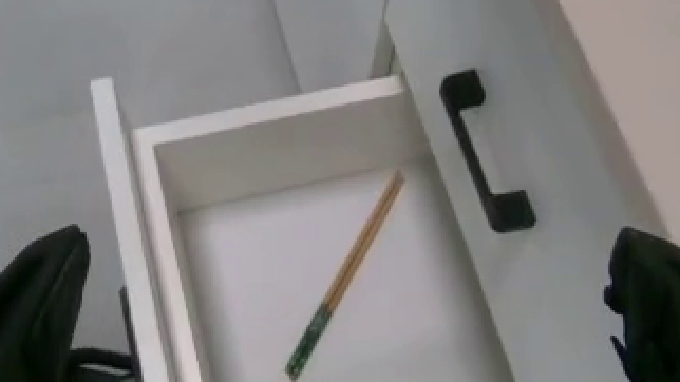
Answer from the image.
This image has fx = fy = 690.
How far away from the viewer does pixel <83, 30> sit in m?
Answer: 1.184
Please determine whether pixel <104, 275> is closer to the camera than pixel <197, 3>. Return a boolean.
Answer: True
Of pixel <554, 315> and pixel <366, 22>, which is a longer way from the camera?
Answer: pixel <366, 22>
